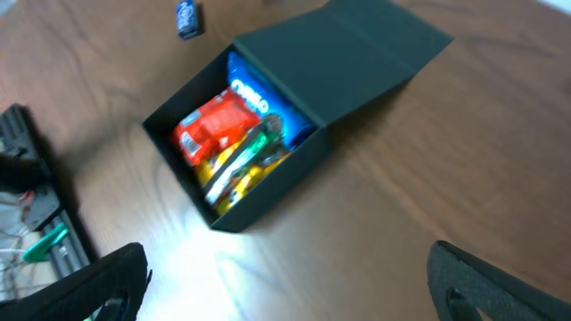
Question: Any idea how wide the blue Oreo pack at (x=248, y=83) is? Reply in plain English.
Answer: About 0.039m.

